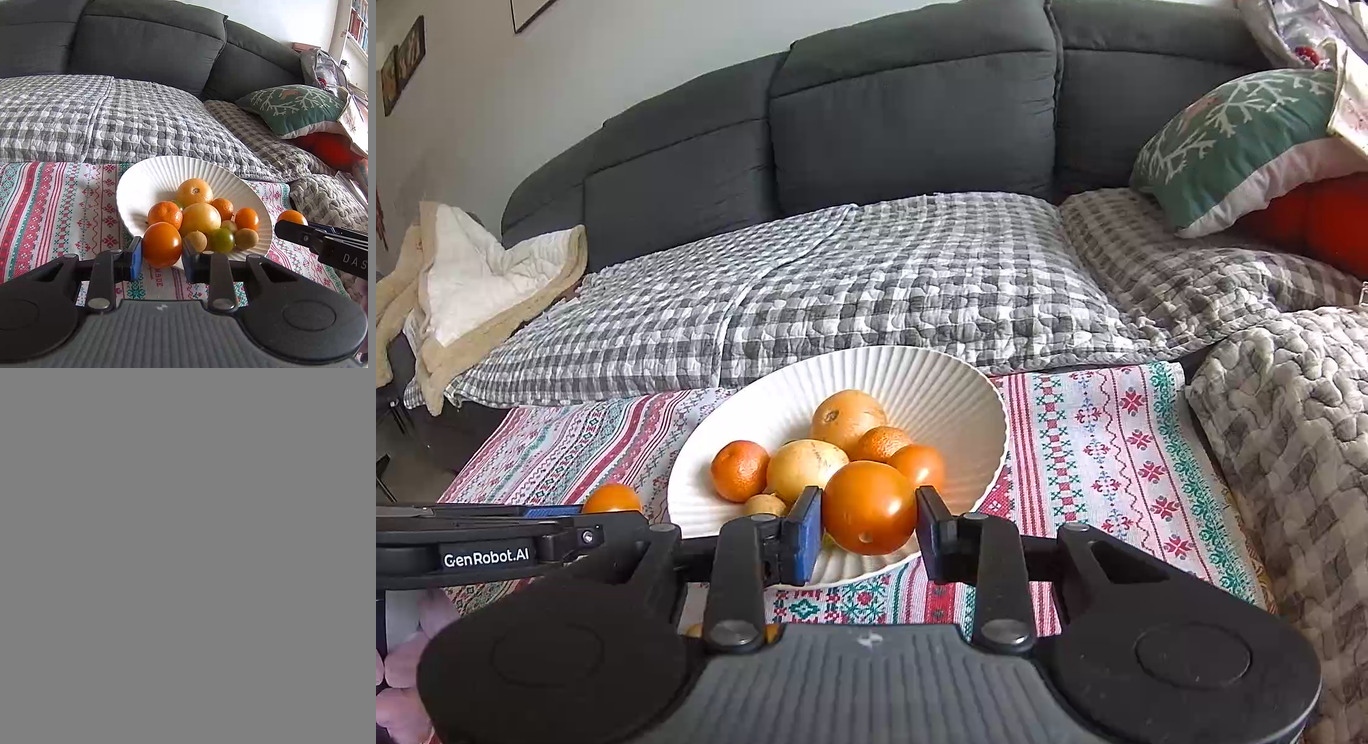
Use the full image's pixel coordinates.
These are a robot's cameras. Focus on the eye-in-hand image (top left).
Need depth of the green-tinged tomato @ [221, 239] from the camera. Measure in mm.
223 millimeters.
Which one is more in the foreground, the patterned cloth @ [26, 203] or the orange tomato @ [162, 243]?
The orange tomato.
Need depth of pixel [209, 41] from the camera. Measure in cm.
70 centimeters.
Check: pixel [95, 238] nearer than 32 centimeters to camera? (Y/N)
Y.
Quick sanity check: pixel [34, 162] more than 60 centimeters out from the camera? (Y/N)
N.
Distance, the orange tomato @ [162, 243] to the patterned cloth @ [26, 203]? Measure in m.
0.21 meters.
